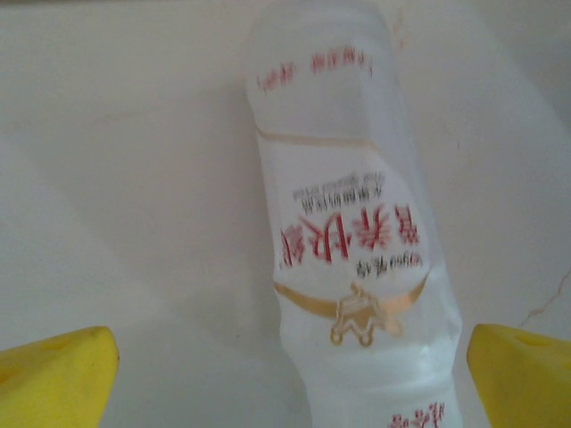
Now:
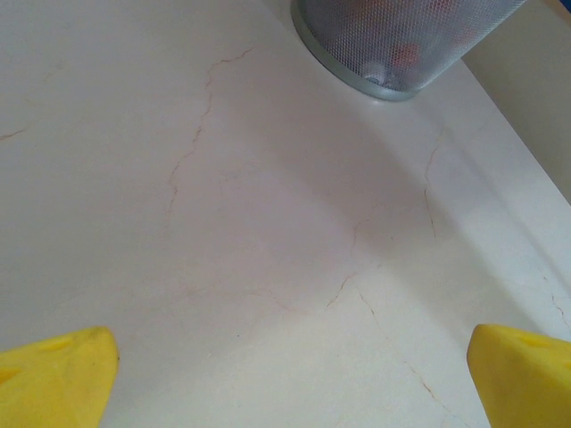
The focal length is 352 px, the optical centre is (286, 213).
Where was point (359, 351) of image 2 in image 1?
out of view
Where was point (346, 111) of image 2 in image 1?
out of view
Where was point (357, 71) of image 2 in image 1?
out of view
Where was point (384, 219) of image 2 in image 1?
out of view
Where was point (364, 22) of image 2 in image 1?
out of view
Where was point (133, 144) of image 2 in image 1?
out of view
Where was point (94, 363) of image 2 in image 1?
on the gripper
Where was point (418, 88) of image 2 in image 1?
out of view
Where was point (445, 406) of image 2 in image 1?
out of view
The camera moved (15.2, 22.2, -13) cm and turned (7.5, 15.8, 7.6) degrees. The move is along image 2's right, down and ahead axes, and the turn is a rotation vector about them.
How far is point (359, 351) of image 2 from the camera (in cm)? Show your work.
Match in image 1: out of view, so can't triangulate
Depth by eye ≈ 27.5 cm
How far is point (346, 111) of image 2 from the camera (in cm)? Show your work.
Match in image 1: out of view, so can't triangulate
Depth by eye ≈ 39.6 cm
